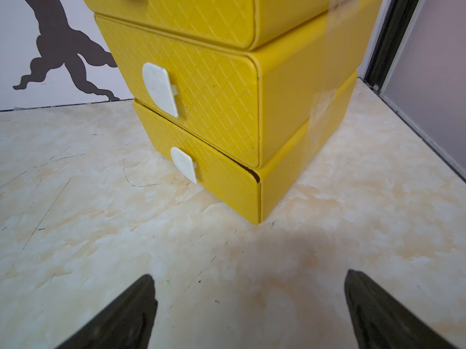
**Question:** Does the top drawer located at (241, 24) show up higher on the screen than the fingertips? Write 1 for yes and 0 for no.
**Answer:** 1

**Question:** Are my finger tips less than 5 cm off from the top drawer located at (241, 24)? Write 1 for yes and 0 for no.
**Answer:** 0

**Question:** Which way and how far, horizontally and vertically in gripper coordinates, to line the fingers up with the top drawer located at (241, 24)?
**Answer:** left by 0.5 cm; up by 10.2 cm

